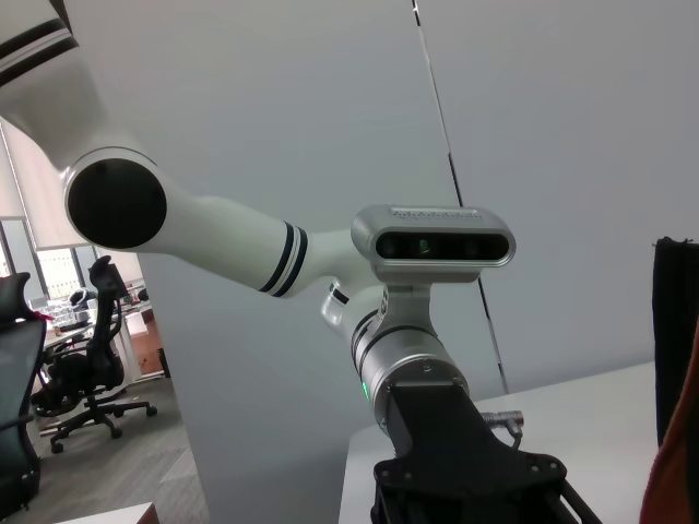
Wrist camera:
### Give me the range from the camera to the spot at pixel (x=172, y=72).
786 mm

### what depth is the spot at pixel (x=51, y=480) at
3439 mm

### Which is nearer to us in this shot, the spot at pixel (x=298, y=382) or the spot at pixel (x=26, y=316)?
the spot at pixel (x=298, y=382)

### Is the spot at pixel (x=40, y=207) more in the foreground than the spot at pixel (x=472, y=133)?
no

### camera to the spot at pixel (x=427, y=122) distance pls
784 mm

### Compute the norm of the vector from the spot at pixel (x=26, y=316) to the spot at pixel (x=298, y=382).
2128 mm

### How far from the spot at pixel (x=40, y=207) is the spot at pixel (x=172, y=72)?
5264 mm

